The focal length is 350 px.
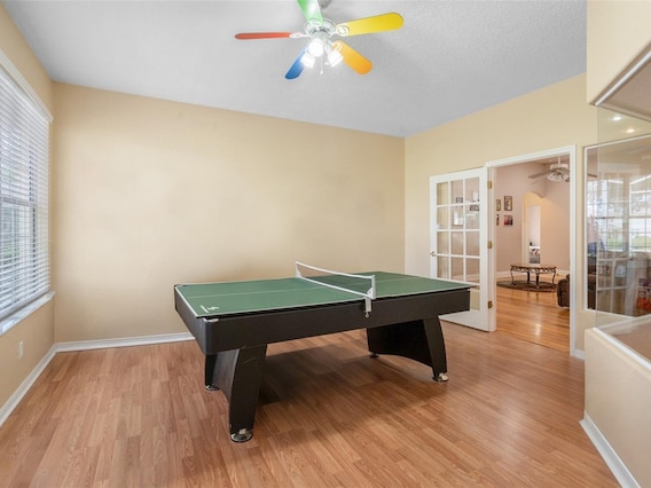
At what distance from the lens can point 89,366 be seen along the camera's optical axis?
3083 mm

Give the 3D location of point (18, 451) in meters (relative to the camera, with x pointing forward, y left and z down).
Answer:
(1.87, 1.65, 1.12)

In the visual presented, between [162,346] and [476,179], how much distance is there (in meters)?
4.11

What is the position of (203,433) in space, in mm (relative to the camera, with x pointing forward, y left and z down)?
(2062, 727, 1129)

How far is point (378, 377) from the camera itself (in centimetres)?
286

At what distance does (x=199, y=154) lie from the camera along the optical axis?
3.96m

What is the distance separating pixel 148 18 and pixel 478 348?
403 cm

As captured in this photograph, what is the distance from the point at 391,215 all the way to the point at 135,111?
3.56m

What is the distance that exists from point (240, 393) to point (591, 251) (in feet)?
10.4

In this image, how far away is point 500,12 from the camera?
91.6 inches

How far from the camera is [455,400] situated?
2.45m

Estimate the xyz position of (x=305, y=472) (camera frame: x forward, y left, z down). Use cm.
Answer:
(172, 10, 113)

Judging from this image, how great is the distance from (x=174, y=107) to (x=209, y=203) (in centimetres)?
111

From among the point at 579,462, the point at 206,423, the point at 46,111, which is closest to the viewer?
the point at 579,462

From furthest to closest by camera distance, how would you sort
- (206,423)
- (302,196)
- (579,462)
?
(302,196) > (206,423) > (579,462)

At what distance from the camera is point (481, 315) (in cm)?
423

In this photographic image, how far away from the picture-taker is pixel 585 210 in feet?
10.8

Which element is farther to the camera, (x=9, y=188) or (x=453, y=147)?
(x=453, y=147)

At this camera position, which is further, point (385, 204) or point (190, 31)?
point (385, 204)

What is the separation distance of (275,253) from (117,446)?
2700mm

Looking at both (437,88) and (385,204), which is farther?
(385,204)

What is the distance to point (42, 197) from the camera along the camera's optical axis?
3.11 metres

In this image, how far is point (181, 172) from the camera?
3.86 meters
